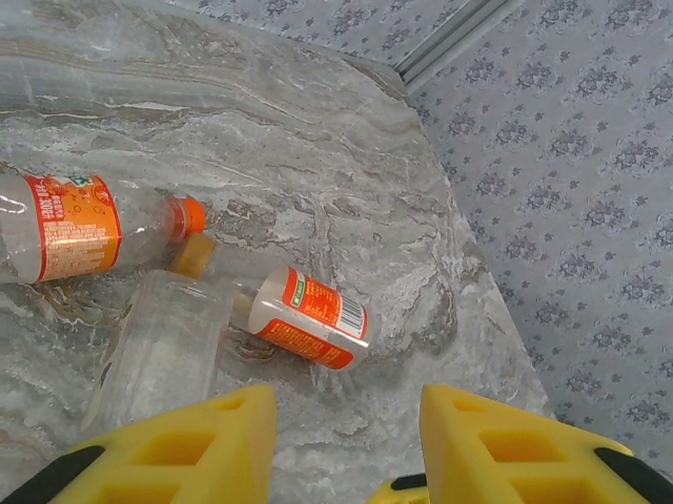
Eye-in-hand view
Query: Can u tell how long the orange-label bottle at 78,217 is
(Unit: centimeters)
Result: 5.5
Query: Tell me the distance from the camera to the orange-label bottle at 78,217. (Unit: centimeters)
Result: 22.4
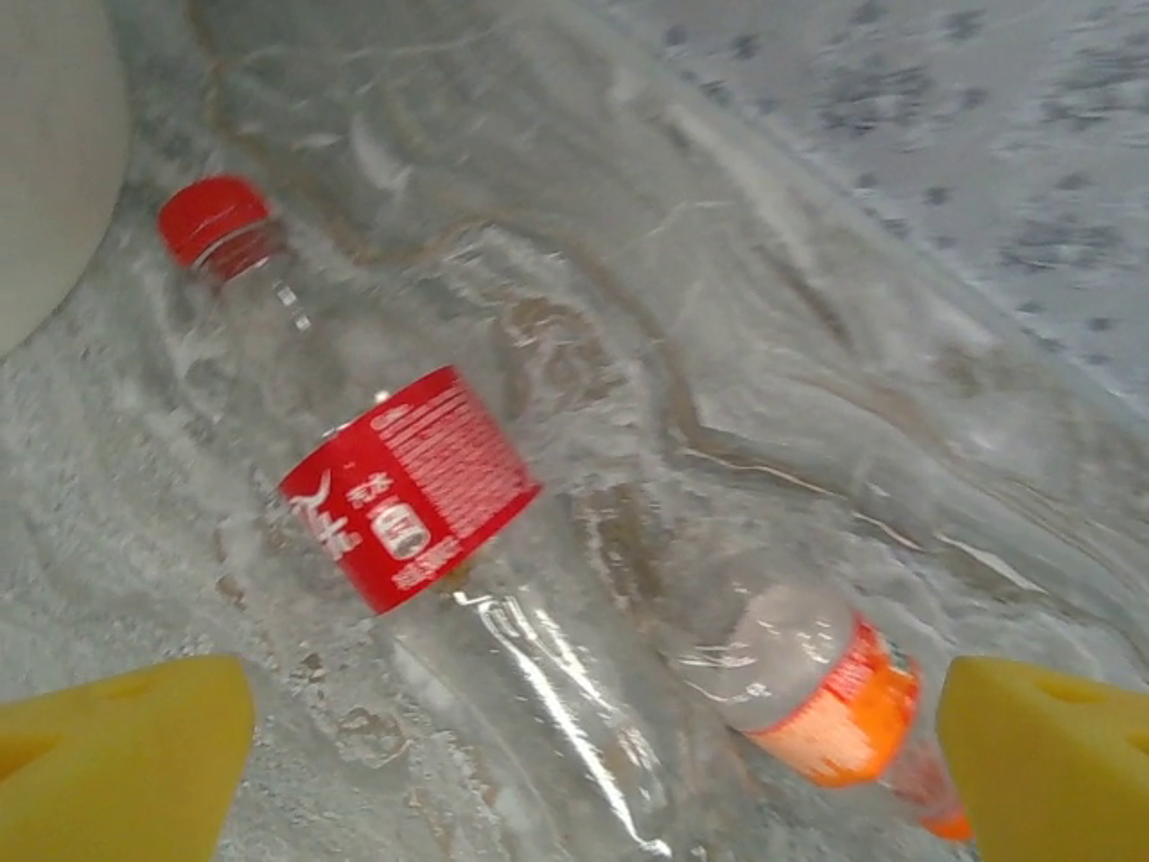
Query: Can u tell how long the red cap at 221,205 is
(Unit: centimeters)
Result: 2.8
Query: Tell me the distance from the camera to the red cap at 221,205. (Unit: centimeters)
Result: 19.2
